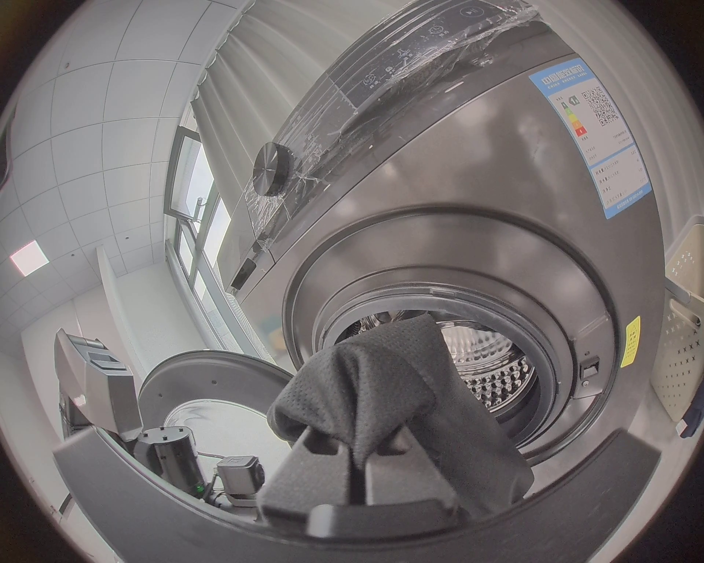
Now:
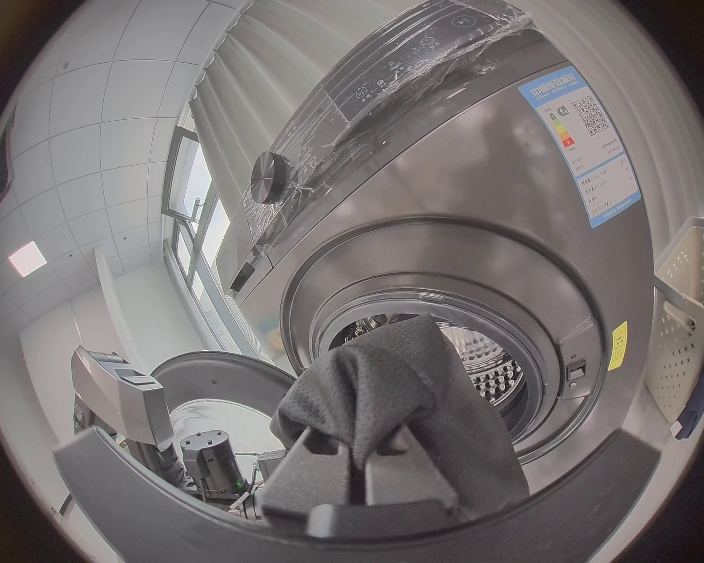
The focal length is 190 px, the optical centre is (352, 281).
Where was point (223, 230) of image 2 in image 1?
[224, 228]
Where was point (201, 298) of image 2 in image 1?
[203, 298]
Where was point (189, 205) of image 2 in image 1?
[191, 205]
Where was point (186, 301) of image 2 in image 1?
[188, 301]
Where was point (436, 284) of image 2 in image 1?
[446, 278]
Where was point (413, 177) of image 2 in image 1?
[422, 165]
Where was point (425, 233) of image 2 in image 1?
[434, 224]
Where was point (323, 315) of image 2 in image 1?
[327, 312]
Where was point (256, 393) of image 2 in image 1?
[257, 393]
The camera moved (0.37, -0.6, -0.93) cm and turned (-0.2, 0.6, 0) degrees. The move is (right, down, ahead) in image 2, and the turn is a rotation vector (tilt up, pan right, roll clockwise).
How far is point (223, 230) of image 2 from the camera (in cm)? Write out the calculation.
Match in image 1: (224, 228)
Lens distortion: too large to triangulate
Depth by eye ≈ 173.6 cm
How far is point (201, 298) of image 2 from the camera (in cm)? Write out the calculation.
Match in image 1: (203, 298)
Lens distortion: too large to triangulate
Depth by eye ≈ 269.7 cm
